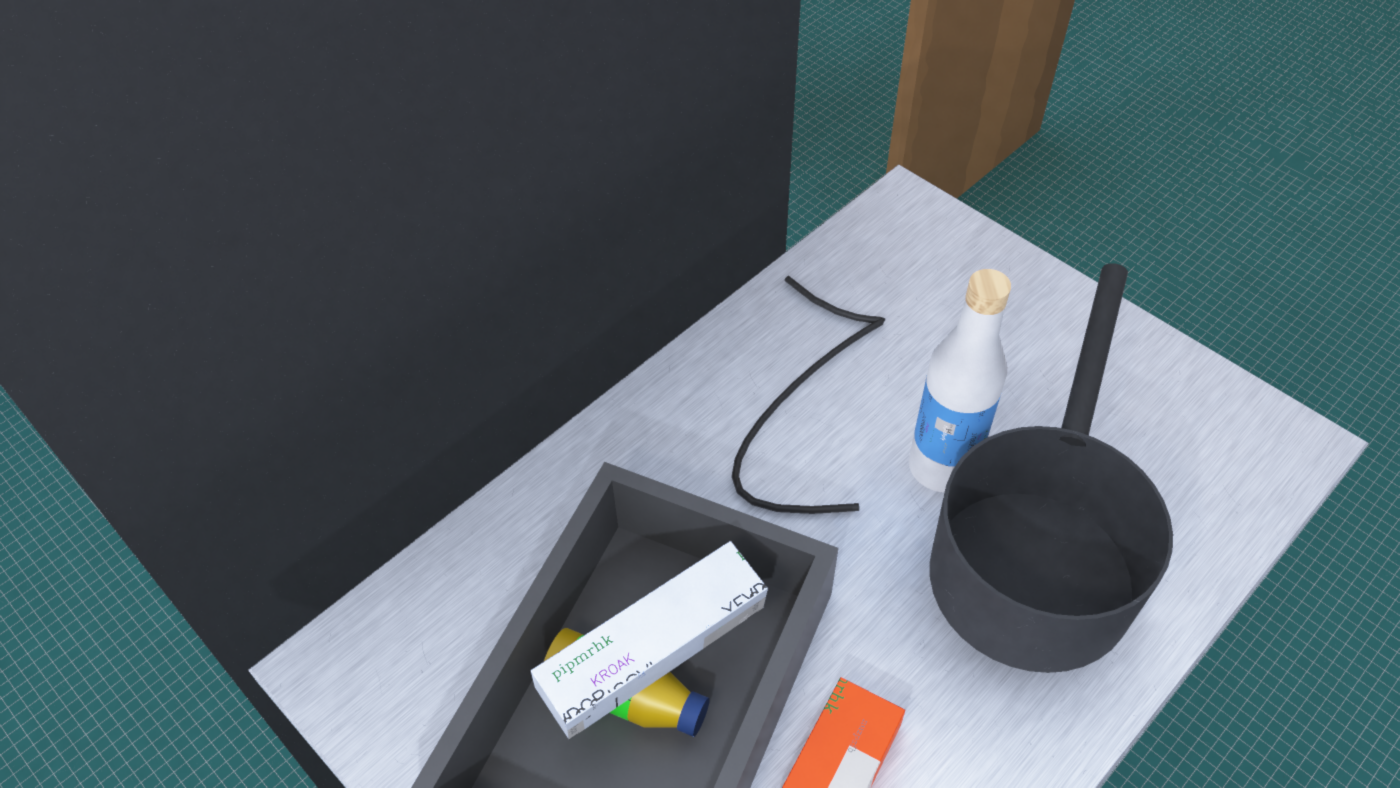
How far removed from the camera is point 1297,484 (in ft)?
3.35

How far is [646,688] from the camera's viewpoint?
865mm

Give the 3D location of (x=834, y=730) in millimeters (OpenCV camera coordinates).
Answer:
(98, 244, 861)

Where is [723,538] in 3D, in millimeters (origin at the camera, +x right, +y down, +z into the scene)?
(19, 115, 939)

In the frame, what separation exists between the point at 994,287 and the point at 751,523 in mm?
255

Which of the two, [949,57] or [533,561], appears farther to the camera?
[949,57]

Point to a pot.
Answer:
(1052, 529)

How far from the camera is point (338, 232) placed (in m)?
0.96

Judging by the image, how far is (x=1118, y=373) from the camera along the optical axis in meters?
1.10

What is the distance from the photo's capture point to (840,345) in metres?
1.11

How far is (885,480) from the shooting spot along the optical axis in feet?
3.38

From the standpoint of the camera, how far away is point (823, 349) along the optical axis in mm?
1120

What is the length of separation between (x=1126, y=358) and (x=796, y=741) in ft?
1.61

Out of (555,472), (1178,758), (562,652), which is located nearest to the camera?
(562,652)

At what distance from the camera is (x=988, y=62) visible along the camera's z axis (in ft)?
6.80

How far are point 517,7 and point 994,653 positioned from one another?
2.099ft

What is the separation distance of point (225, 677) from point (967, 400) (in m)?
1.28

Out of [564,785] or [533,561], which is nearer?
[564,785]
